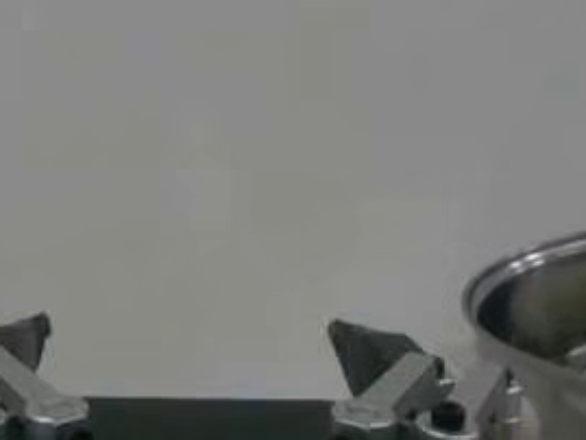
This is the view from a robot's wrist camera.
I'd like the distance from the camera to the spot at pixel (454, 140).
686 mm

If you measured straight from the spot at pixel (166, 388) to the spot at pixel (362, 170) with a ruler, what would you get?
283 mm

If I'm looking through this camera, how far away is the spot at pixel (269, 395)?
718 mm

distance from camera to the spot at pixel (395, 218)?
695 mm

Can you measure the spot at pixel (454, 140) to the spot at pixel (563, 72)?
111 mm

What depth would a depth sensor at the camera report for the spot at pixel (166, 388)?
707 mm

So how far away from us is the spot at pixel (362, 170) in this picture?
684 mm

